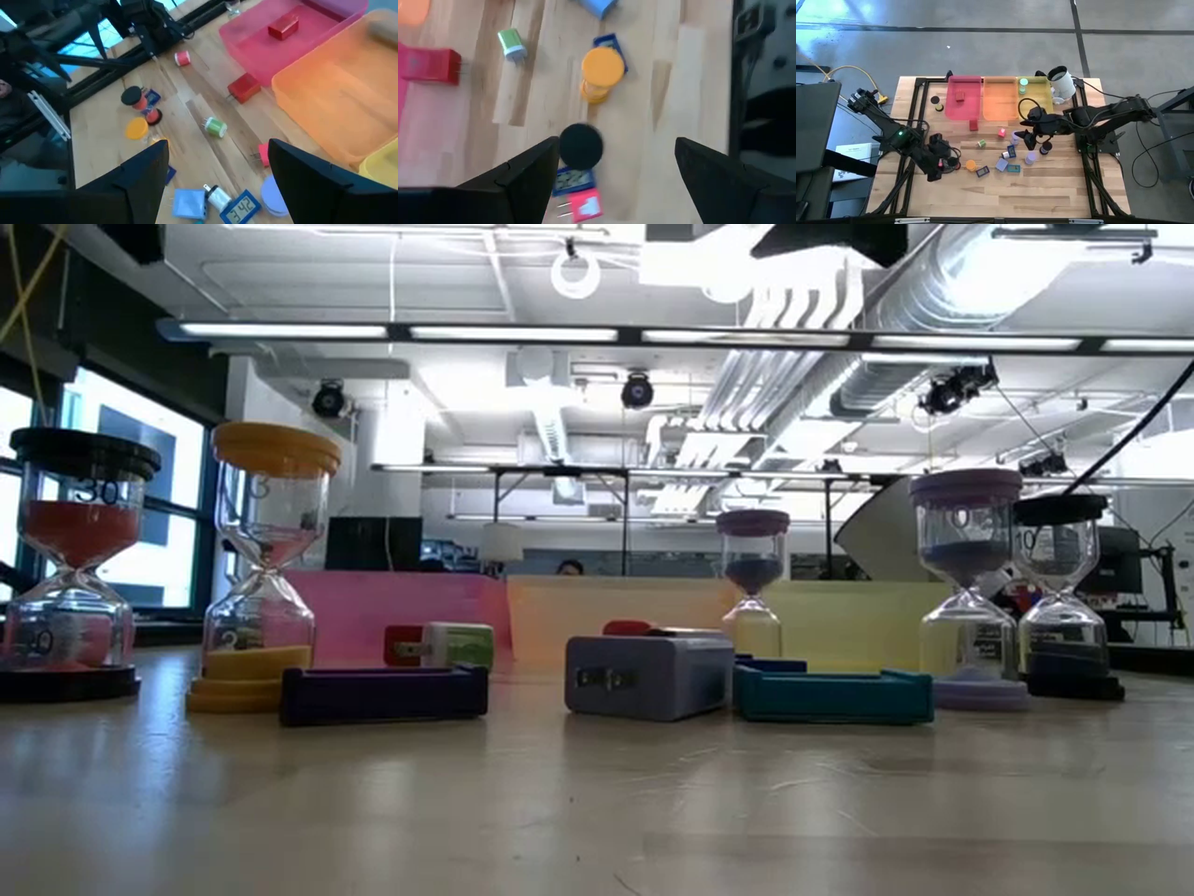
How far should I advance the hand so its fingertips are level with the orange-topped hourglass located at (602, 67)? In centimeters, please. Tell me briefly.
11.7 cm more.
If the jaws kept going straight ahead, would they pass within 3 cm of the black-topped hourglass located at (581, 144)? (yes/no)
No
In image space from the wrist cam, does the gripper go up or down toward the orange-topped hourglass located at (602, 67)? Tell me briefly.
Up.
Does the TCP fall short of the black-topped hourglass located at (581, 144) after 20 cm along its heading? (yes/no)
No
